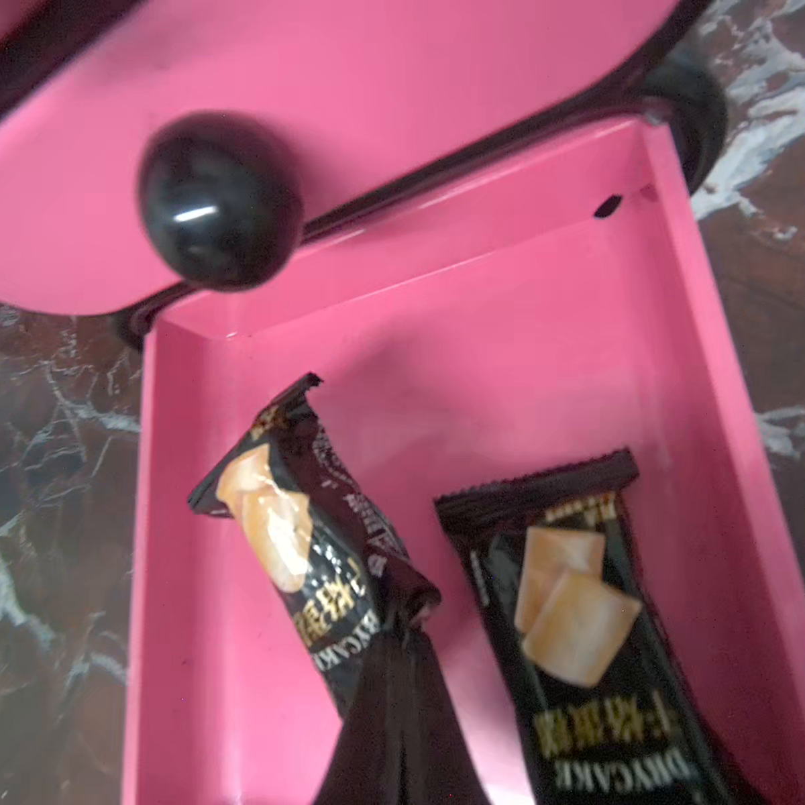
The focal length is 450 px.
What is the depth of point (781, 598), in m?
0.079
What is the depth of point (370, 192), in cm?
10.8
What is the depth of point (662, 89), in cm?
9.5
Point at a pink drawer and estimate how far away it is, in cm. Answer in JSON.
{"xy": [511, 331], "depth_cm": 14.1}
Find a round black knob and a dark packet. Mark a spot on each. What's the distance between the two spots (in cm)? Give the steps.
Round black knob: at (221, 205), depth: about 7.7 cm
Dark packet: at (618, 742), depth: about 9.5 cm
Difference across the image: about 12.5 cm
Depth difference = 9.5 - 7.7 = 1.8 cm
Straight-line distance = sqrt(difference across the image^2 + depth difference^2) = sqrt(12.5^2 + 1.8^2) = 12.6 cm
